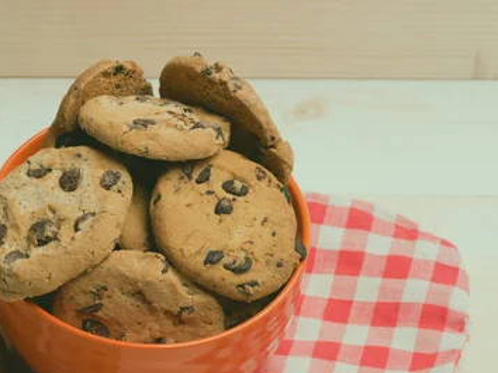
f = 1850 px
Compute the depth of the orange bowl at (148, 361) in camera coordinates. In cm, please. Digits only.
73

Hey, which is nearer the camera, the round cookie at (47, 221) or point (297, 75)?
round cookie at (47, 221)

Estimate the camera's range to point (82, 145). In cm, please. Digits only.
75

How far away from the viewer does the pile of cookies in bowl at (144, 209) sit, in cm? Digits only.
74

